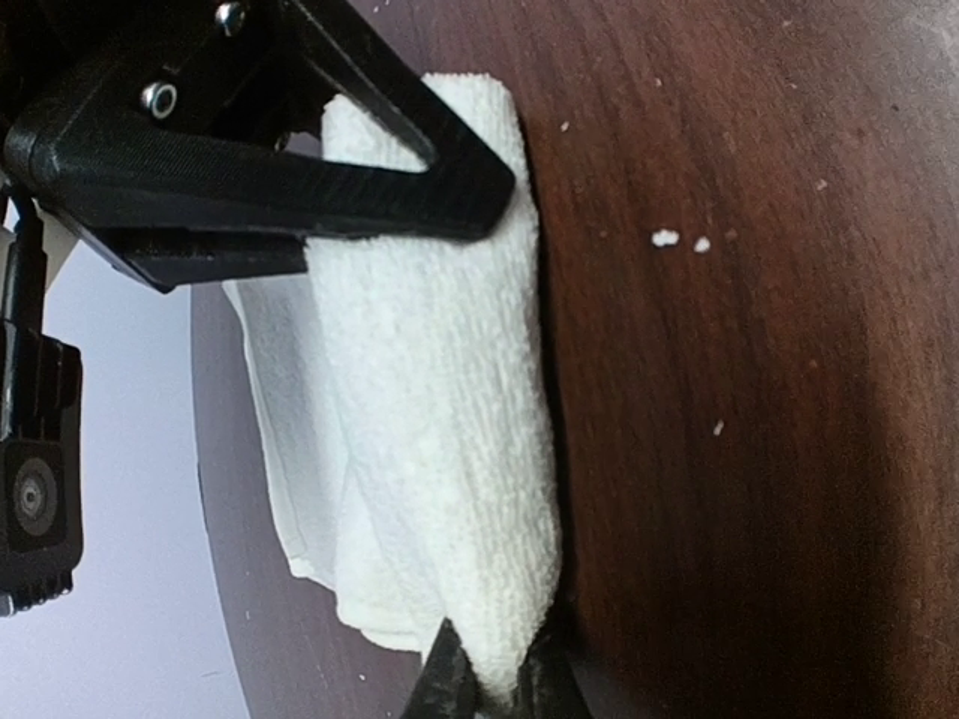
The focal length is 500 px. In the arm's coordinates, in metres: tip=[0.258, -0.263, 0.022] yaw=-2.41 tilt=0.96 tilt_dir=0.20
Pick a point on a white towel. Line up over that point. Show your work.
White towel: at (394, 358)
Going straight down, the gripper lands at: (539, 619)
Error right in the image ≈ -0.002 m
Error up in the image ≈ 0.055 m
Image right, in the arm's axes = (cos(yaw), sin(yaw)) = (cos(-2.41), sin(-2.41)) = (-0.744, -0.668)
Image up, in the arm's axes = (-sin(yaw), cos(yaw)) = (0.668, -0.744)
Move = error right * image right + error up * image up = -0.002 * (-0.744, -0.668) + 0.055 * (0.668, -0.744) = (0.038, -0.040) m
Goal = tip + move = (0.258, -0.263) + (0.038, -0.040) = (0.296, -0.303) m
Distance to move = sqrt(0.038^2 + (-0.040)^2) = 0.055 m
Already lined up (within 0.02 m)? 0.055 >= 0.02, so no
